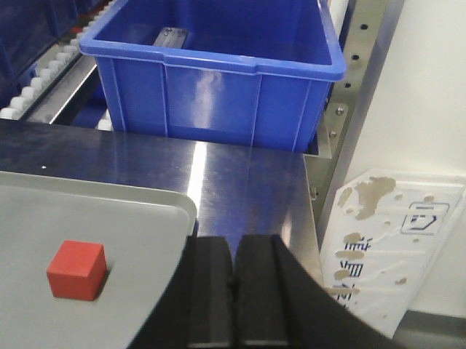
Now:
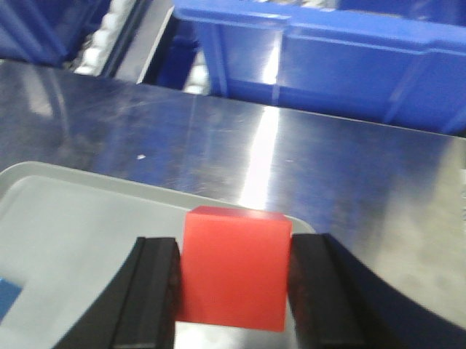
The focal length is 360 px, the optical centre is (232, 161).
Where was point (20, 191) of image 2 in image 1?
out of view
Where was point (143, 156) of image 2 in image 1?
[45, 167]
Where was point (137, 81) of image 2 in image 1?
[48, 123]
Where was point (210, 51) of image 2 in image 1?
[109, 86]
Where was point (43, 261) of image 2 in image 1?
out of view
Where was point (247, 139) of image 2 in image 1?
[140, 155]
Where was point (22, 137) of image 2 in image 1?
out of view
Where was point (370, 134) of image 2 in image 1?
[238, 152]
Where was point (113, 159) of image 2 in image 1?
[16, 169]
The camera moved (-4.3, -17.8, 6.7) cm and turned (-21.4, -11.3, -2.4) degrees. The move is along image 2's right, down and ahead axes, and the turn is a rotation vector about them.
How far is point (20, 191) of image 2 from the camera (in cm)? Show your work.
Match in image 1: out of view, so can't triangulate
Depth by eye ~ 41.2 cm
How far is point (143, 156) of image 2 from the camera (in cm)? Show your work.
Match in image 1: (45, 167)
Lens distortion: small
Corrected for the turn = (45, 167) rotated by (21.4, 11.3, 2.4) degrees = (122, 25)
Parallax in y = 25 - 156 = -131 px
Pixels from centre = 25 - 161 = -136 px
Depth = (focal length * move down - pixels from centre * move ahead) / parallax = (360 * (-17.8) - (-136) * 6.7) / (-131) = (-6408 - (-911.2)) / (-131) = -5496.8 / (-131) = 42.0 cm
